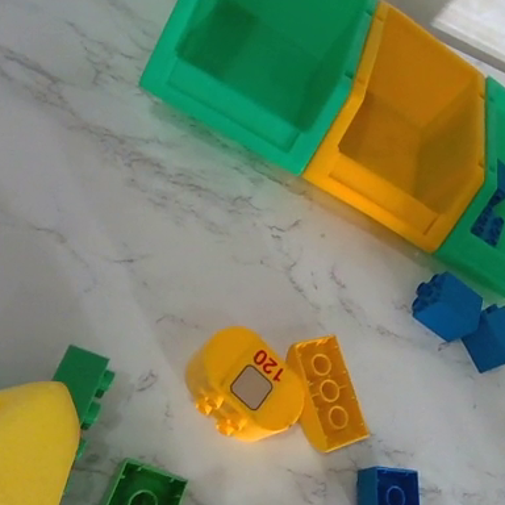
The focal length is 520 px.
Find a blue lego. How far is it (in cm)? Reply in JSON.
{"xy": [387, 491], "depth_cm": 29.5}
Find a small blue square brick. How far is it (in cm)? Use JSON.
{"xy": [497, 341], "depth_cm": 38.7}
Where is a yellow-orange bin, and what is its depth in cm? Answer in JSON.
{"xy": [401, 153], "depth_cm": 47.7}
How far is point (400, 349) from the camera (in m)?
0.376
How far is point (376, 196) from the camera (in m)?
0.376
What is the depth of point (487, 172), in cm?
39.0
